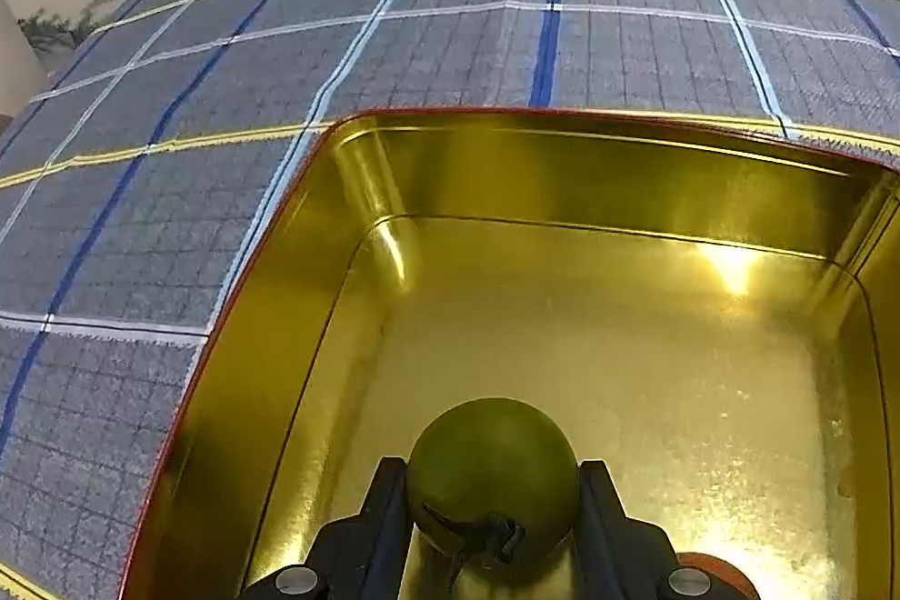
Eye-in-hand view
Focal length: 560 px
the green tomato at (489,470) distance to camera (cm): 10.2
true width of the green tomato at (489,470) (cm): 3.3
